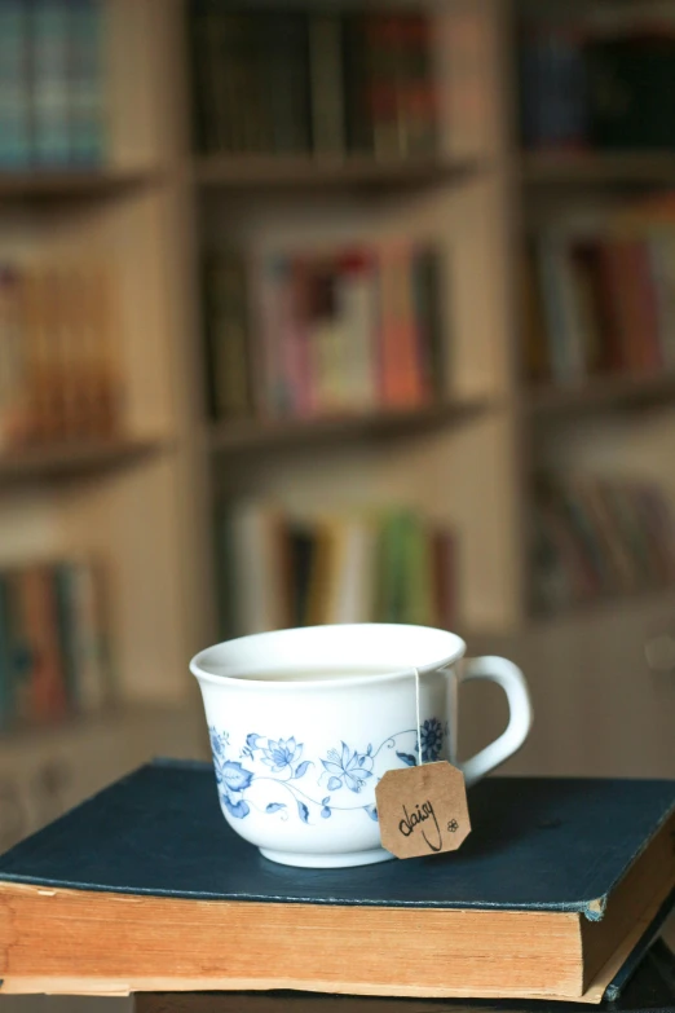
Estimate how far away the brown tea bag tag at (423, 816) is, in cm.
81.3
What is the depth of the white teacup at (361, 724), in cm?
81.8
